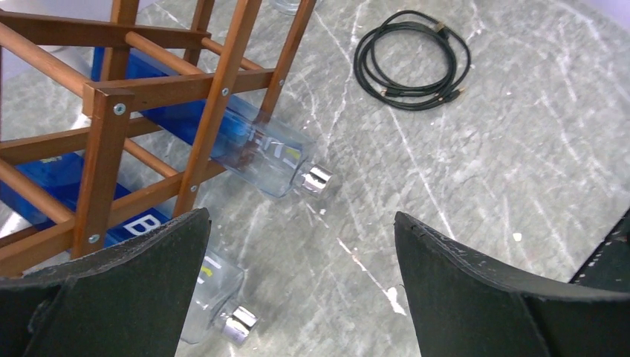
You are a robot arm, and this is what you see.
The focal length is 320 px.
The TCP must translate sideways to align with the bottle seen at x=217, y=315, by 3.1 in to the left.
Seen from the camera, the silver cap seen at x=318, y=176 lies at a depth of 13.0 in.
From where the picture was taken, the bottle seen at x=217, y=315 is about 11.0 in away.
